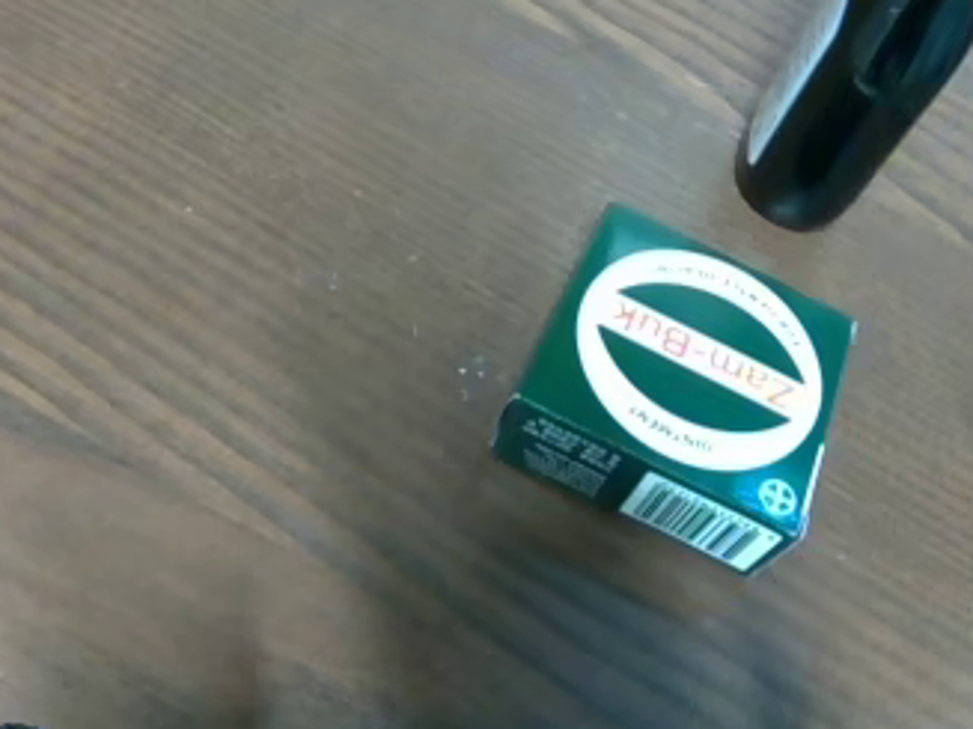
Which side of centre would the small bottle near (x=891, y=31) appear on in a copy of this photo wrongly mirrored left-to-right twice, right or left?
right
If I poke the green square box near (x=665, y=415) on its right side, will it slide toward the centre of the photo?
yes
